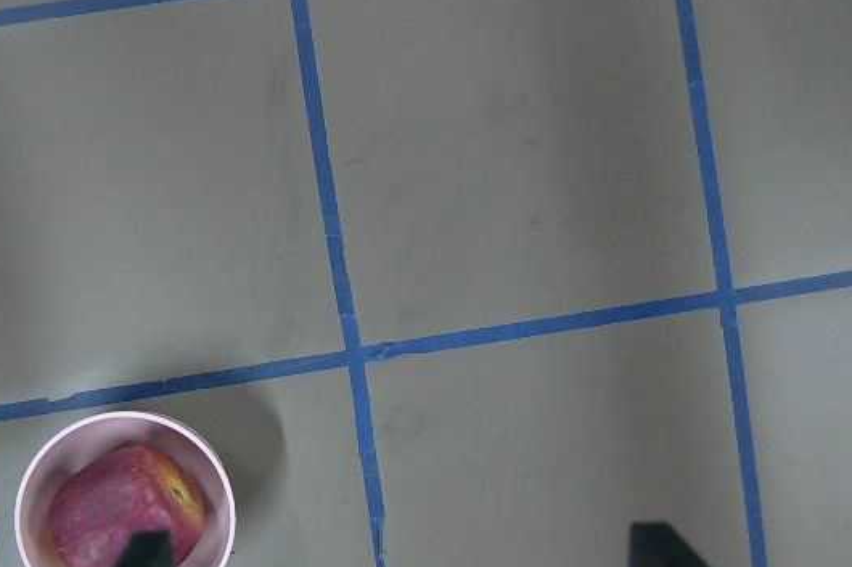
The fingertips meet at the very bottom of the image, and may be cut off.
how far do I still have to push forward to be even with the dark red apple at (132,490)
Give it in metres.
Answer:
0.252 metres in the pointing direction.
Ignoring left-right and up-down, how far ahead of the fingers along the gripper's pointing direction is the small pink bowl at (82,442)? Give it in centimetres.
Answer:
27.8 centimetres from the fingertips.
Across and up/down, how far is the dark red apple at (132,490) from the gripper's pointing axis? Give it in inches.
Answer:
Aligning the claw with the dark red apple at (132,490) in gripper coordinates takes 5.2 inches to the left and 3.6 inches down.
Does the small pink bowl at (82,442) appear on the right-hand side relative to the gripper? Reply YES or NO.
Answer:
NO
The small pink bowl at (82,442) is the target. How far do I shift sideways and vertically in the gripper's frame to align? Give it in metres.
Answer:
Move the gripper 0.169 metres to the left and 0.072 metres down.
